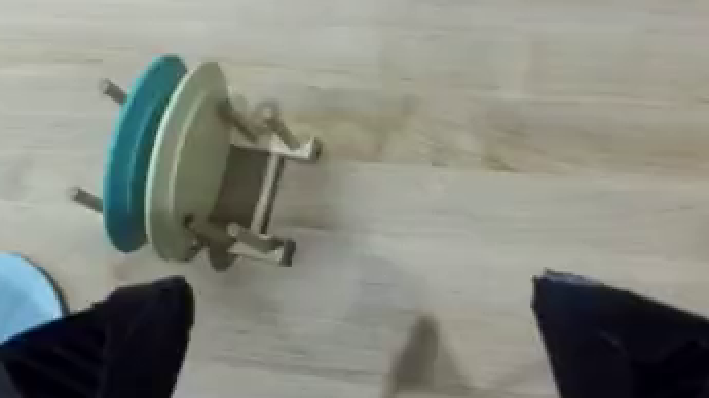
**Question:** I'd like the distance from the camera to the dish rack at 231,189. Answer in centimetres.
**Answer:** Somewhere near 48.7 cm.

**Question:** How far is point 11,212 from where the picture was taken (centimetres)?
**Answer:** It's roughly 51.8 cm from the lens.

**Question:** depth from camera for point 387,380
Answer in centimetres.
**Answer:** Somewhere near 44.3 cm.

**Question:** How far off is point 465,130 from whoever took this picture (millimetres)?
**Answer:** Approximately 473 mm.

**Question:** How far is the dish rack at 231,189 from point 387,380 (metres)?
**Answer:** That's roughly 0.158 m.

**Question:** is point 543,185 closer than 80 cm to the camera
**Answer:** Yes

